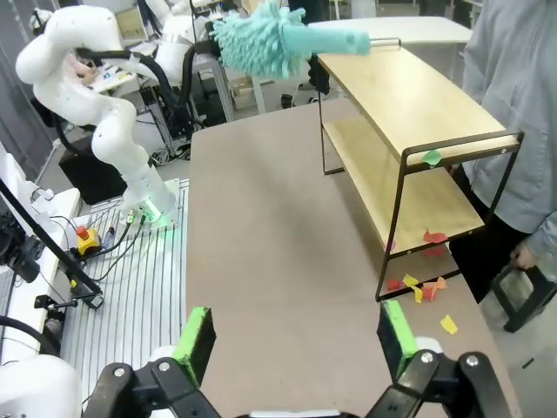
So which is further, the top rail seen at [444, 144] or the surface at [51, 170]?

The surface at [51, 170].

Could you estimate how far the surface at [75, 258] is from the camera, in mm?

Approximately 969 millimeters.

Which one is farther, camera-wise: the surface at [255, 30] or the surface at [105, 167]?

The surface at [105, 167].

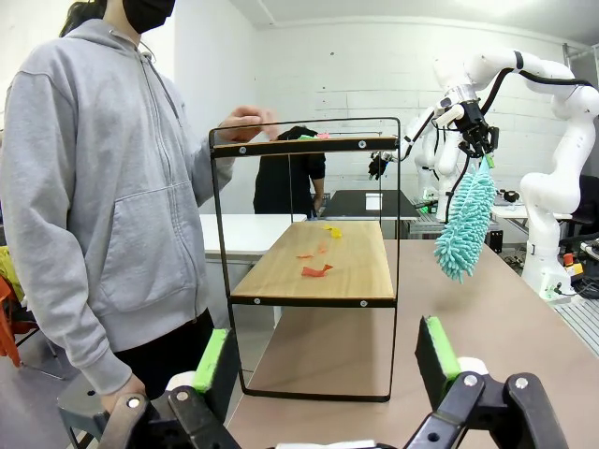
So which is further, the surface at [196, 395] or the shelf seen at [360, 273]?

The shelf seen at [360, 273].

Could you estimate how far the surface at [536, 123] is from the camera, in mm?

Approximately 3131 millimeters.

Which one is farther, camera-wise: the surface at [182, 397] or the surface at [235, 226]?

The surface at [235, 226].

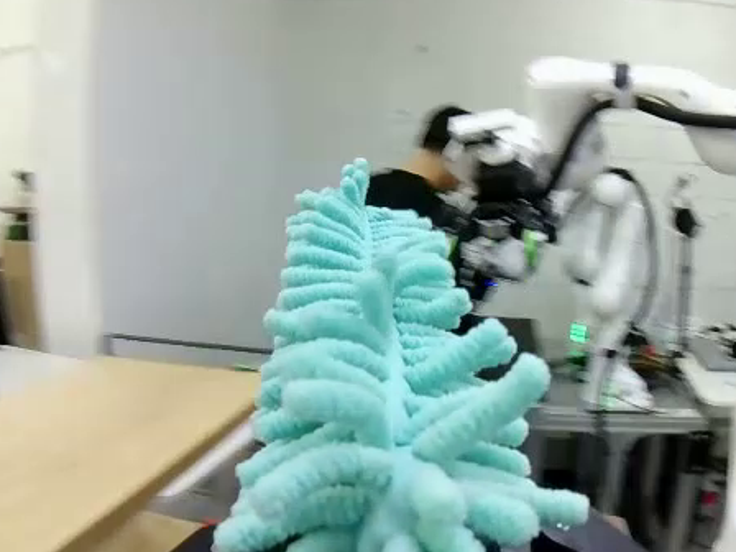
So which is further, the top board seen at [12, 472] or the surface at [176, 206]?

The surface at [176, 206].

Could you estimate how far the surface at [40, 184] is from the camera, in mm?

Approximately 1837 millimeters.

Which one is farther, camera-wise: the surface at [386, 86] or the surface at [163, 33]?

The surface at [386, 86].

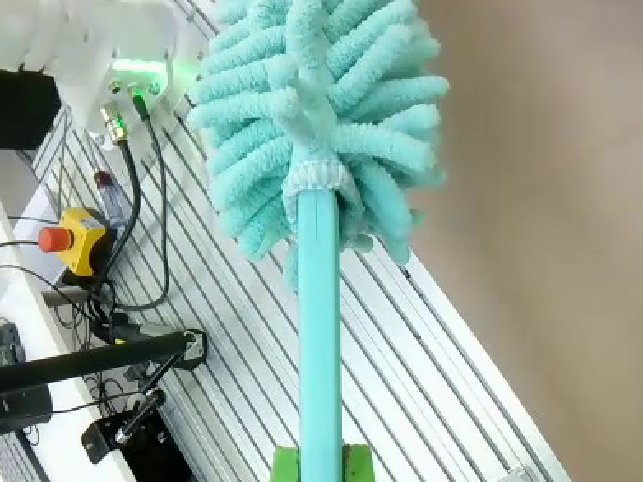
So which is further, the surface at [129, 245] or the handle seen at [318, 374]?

The surface at [129, 245].

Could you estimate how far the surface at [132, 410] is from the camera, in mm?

Approximately 743 millimeters.

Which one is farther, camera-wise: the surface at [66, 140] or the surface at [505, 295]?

The surface at [66, 140].

